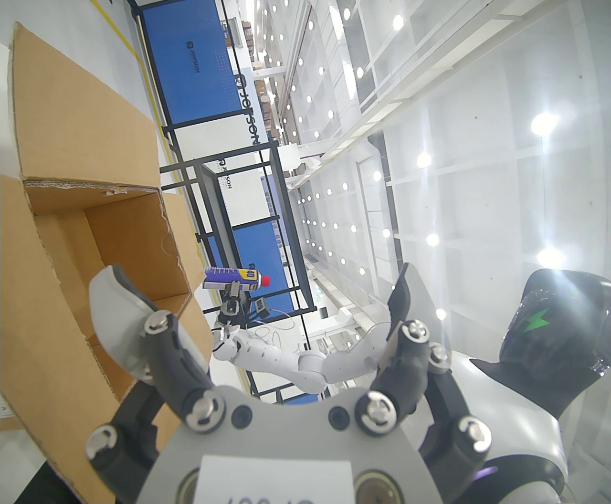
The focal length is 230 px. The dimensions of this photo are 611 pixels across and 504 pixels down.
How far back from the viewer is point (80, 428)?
0.452 ft

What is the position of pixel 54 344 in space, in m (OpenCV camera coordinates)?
(-0.164, 0.061, 0.146)

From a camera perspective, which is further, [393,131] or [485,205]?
[393,131]

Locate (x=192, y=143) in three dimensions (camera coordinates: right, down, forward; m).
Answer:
(-1.247, -1.404, 2.802)

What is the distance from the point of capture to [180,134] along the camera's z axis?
2760 mm

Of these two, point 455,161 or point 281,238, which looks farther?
point 455,161

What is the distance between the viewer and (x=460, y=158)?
4023 millimetres

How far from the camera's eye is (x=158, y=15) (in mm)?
2415

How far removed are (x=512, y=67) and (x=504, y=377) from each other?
4.563 meters

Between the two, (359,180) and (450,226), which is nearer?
(450,226)

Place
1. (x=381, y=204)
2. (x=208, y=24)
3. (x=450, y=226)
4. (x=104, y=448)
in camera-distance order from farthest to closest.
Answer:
(x=381, y=204)
(x=450, y=226)
(x=208, y=24)
(x=104, y=448)

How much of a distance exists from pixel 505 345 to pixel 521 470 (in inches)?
9.79

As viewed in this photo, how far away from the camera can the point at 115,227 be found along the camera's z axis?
17.72 inches

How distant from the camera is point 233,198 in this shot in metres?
3.014

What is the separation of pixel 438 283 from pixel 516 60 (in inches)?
151.10

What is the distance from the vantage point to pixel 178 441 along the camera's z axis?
0.185 feet

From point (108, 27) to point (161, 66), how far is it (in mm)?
671

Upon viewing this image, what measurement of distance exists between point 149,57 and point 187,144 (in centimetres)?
107.2

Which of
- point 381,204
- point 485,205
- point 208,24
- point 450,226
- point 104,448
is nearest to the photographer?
point 104,448

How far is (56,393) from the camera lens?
12.8cm

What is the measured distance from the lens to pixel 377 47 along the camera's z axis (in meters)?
4.093

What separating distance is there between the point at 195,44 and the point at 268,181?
1.799m

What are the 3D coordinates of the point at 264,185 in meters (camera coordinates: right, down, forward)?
(-0.374, -0.951, 3.063)
